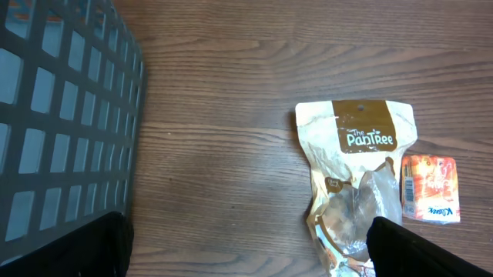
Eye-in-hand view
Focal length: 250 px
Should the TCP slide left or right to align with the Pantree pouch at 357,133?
The Pantree pouch at 357,133? right.
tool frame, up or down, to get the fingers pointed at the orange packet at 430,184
In gripper coordinates, the vertical direction toward the orange packet at 430,184 is down.
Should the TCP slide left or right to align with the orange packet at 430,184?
The orange packet at 430,184? right.
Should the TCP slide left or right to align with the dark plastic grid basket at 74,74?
The dark plastic grid basket at 74,74? left.
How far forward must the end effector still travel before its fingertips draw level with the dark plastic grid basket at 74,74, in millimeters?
Looks like 107 millimeters.
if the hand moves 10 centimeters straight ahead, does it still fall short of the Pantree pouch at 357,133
Yes.
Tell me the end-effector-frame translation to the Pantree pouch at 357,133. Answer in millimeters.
Shift 124 millimeters right, 46 millimeters down and 185 millimeters forward.
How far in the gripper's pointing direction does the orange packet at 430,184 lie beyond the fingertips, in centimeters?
Looks like 16.7 centimeters.
